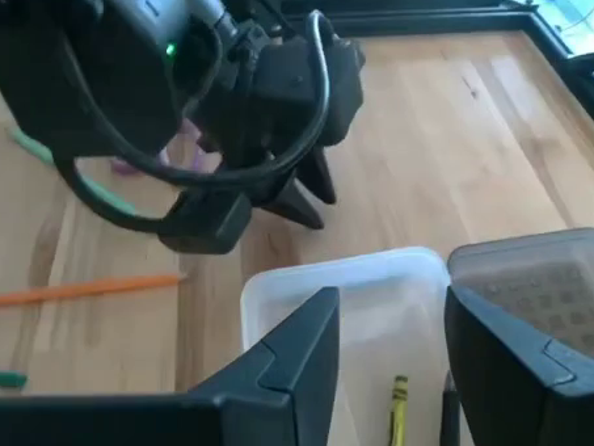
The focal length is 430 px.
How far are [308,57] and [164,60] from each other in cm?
9.2

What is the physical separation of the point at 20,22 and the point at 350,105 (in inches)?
5.79

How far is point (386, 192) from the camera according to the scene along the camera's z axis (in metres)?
0.36

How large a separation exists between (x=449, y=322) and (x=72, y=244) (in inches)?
12.35

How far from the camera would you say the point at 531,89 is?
0.43 m

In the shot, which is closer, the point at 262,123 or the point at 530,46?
the point at 262,123

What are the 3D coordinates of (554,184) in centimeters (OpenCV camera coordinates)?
(23.0, -3.5, 35.5)

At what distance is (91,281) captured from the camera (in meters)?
0.32

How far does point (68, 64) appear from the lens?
15.5 cm

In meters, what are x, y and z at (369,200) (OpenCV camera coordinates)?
(0.061, -0.019, 0.351)

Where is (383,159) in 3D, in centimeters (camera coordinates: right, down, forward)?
(7.9, -5.7, 37.8)

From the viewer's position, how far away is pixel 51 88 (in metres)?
0.16

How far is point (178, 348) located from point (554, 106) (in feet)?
1.38

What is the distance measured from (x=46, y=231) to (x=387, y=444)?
0.943 ft

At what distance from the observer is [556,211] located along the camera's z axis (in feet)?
1.11

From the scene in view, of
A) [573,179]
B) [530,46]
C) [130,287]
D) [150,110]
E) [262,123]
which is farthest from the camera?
[530,46]

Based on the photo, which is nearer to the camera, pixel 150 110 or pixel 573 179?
pixel 150 110

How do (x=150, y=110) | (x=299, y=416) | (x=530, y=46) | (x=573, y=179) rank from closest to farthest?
(x=299, y=416)
(x=150, y=110)
(x=573, y=179)
(x=530, y=46)

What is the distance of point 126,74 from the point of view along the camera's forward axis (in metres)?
0.16

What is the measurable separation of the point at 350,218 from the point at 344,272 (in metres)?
0.05

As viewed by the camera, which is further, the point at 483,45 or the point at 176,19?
the point at 483,45

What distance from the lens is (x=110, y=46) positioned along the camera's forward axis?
0.513ft

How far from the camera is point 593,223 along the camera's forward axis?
0.33 metres
